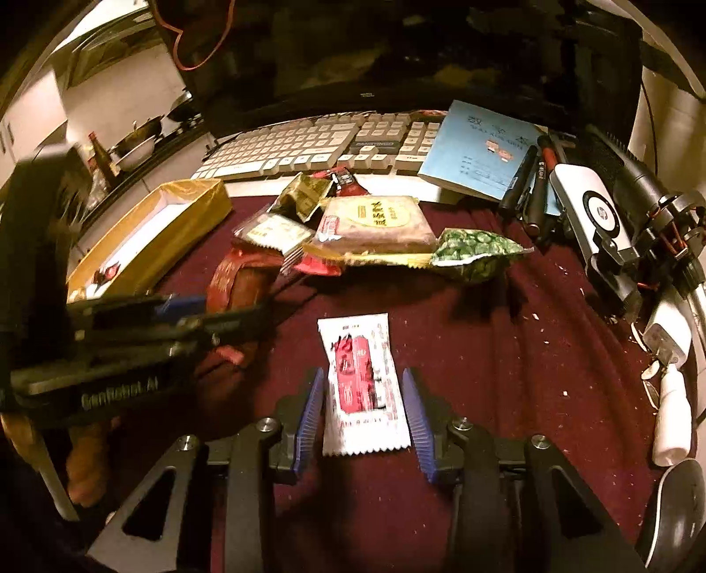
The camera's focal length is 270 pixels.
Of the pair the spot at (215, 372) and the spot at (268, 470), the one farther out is the spot at (215, 372).
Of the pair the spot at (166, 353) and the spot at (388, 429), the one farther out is the spot at (388, 429).
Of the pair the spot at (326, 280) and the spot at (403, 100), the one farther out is the spot at (403, 100).
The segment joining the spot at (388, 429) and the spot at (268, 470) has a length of 0.060 m.
